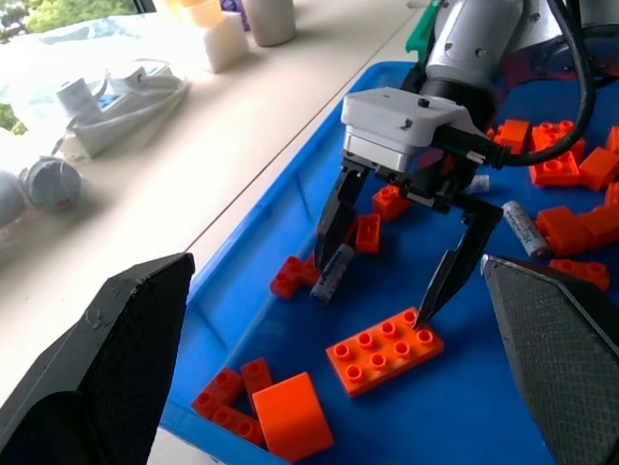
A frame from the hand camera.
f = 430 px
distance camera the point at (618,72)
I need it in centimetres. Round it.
21
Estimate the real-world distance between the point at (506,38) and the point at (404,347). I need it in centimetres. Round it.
17
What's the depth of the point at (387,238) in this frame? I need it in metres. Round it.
0.29
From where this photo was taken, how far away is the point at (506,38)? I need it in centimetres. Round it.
22
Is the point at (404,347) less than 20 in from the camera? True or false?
true
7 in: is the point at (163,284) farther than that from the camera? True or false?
false
